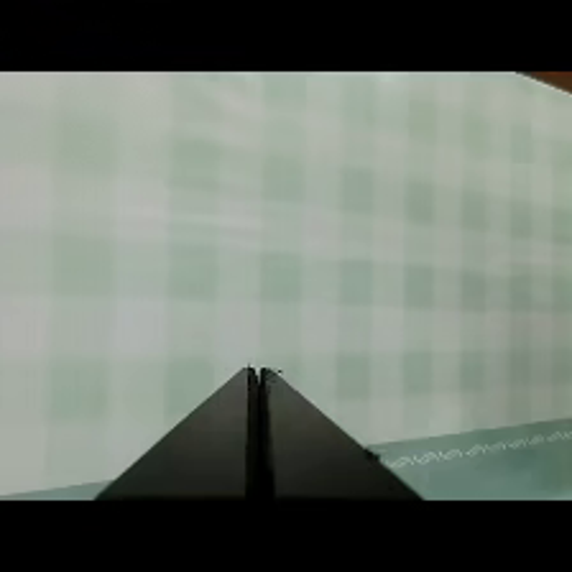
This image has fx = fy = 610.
**What is the Euclidean distance between the spot at [85, 128] and the spot at [432, 251]? (Unit: centimetres) Round it. Answer in a sentence.**
It's about 33 centimetres.

**Measure the spot at [391, 215] to the spot at [42, 366], straight line. (Unit: centimetres) Round it. Answer in a sentence.**
I'd say 32 centimetres.

**What is the distance between the camera and the spot at [509, 376]? (Unit: centimetres) Round it. Answer in a sentence.**
I'd estimate 62 centimetres.

**Could you tell me how far apart the spot at [445, 320] and the spot at [328, 248] really are? (Unit: centimetres) Round it. Answer in a sentence.**
That's roughly 15 centimetres.

**Checking: how far is the spot at [328, 248] from my camera right now? (Unit: centimetres) Round it. Answer in a sentence.**
Its depth is about 50 centimetres.

**How far off is the spot at [432, 251] from whoever took this picture? (Unit: centimetres) Round it. Tell me briefly.**
Estimated at 56 centimetres.

**Depth-wise, the spot at [445, 320] or the spot at [42, 366]: which comes first? Tell me briefly.**
The spot at [42, 366], by the look of it.

